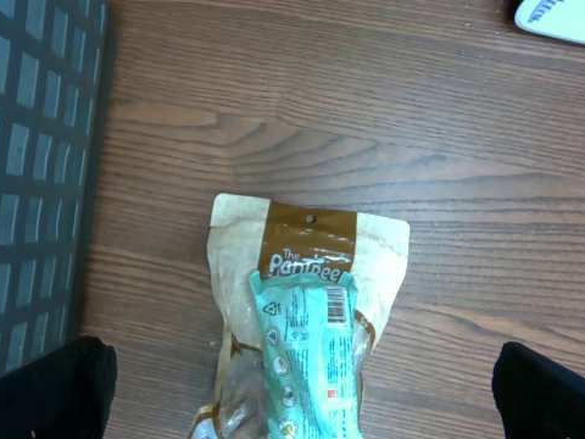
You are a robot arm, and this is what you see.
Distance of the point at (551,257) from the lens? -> 308 millimeters.
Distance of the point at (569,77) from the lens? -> 310 millimeters.
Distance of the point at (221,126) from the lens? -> 320 millimeters.
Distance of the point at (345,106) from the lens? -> 317 millimeters.
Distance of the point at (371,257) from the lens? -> 297 millimeters.
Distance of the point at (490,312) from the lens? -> 309 millimeters.
